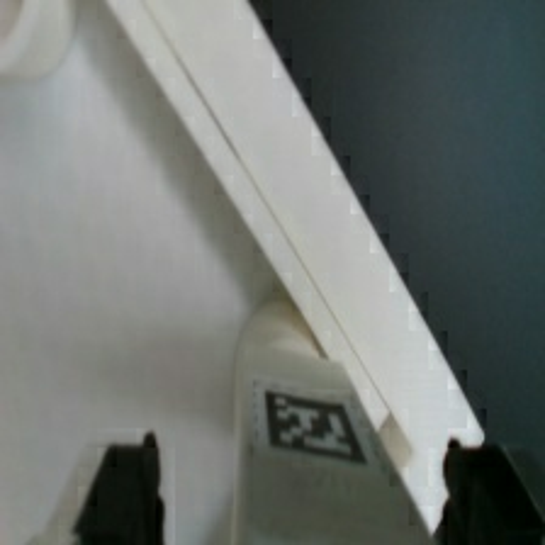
what depth is point (422, 227) at
6.2 inches.
distance from point (83, 363) to point (422, 227)?
5.4 inches.
In this picture, how far from the camera is point (83, 363)?
5.8 inches.
When you look at this photo, can you tell me which of the two, point (220, 25) or point (81, 27), is positioned farther away from the camera that took it?
Point (81, 27).
